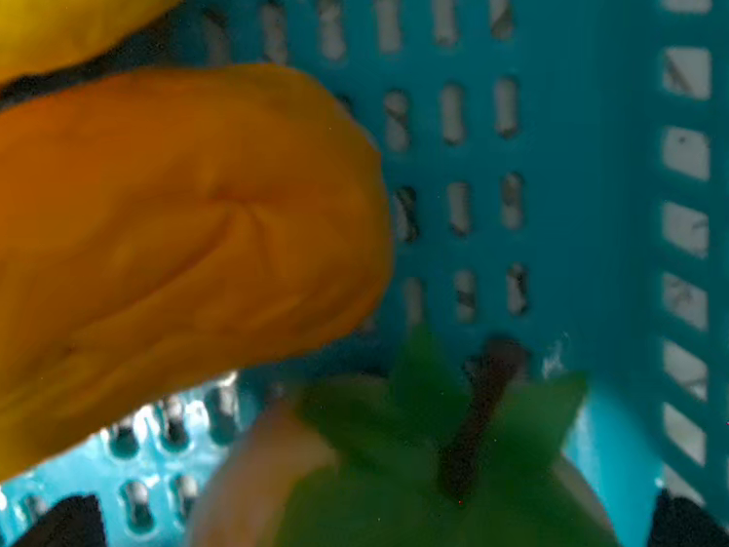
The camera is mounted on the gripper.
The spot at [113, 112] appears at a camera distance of 7.0 cm.
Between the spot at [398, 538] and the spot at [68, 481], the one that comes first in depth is the spot at [398, 538].
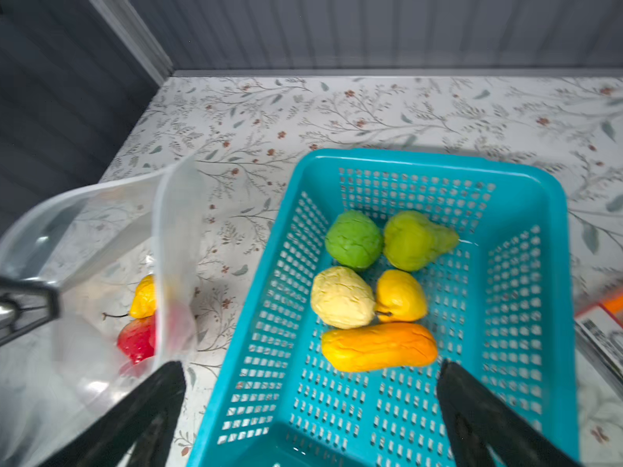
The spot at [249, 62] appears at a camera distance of 61.1 cm.
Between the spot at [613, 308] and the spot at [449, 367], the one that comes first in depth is the spot at [449, 367].
